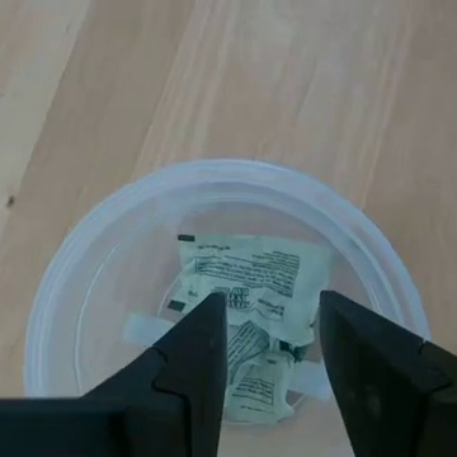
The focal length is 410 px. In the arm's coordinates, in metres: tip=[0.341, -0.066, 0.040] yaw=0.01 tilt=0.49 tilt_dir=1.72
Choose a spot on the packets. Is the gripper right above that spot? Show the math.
Packets: at (248, 298)
Going straight down, the gripper lands at: (268, 301)
Offset right in the image ≈ -0.007 m
Offset up in the image ≈ 0.001 m
Image right, in the arm's axes = (cos(yaw), sin(yaw)) = (cos(0.01), sin(0.01)) = (1.000, 0.010)
Image up, in the arm's axes = (-sin(yaw), cos(yaw)) = (-0.010, 1.000)
Move = offset right × image right + offset up × image up = -0.007 × (1.000, 0.010) + 0.001 × (-0.010, 1.000) = (-0.007, 0.001) m
New position = tip + move = (0.341, -0.066) + (-0.007, 0.001) = (0.334, -0.065) m
Distance to move = √((-0.007)² + 0.001²) = 0.007 m
Lined up (within 0.02 m)? 0.007 < 0.02, so yes
